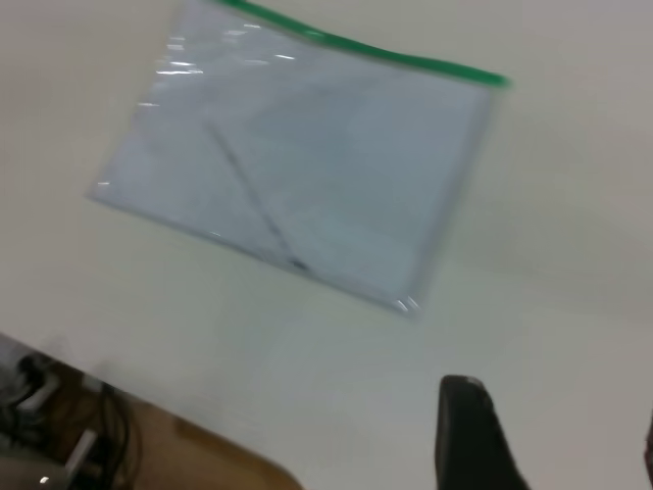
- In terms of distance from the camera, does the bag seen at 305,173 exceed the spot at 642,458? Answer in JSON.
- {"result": true}
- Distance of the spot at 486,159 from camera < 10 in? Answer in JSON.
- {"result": false}
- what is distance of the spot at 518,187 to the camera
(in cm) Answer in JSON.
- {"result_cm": 50.5}
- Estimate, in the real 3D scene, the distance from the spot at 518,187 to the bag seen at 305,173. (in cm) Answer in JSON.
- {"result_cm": 17.8}
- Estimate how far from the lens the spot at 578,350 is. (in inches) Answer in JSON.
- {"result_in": 17.7}
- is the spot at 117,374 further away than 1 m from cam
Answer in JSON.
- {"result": false}
